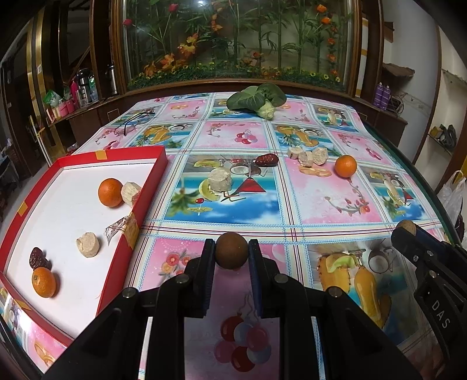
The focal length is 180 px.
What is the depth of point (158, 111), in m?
0.451
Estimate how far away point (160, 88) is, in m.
1.036
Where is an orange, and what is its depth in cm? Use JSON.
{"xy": [109, 194], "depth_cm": 16.7}
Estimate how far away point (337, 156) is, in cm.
27.7
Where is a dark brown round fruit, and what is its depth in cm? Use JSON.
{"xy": [231, 253], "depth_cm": 10.8}
